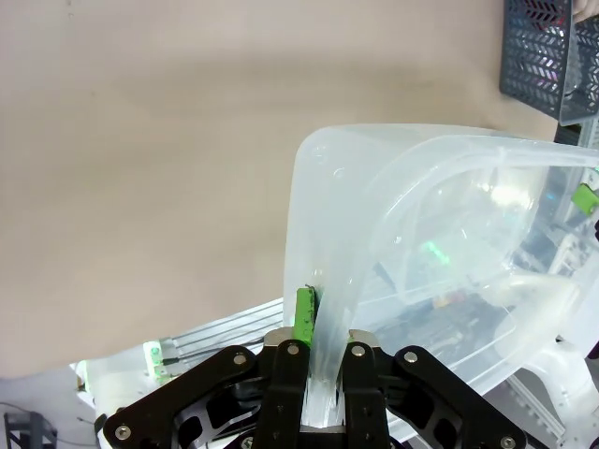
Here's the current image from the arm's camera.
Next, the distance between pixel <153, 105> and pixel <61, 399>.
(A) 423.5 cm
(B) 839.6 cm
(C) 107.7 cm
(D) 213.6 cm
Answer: D
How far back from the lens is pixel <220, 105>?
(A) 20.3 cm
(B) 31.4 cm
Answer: B
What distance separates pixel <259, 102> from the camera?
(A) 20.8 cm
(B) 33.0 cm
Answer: B
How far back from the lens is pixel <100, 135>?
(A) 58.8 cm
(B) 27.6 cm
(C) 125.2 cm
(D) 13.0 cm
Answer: B
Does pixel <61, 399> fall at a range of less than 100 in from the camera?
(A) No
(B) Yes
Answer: B
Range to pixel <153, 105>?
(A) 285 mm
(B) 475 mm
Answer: A
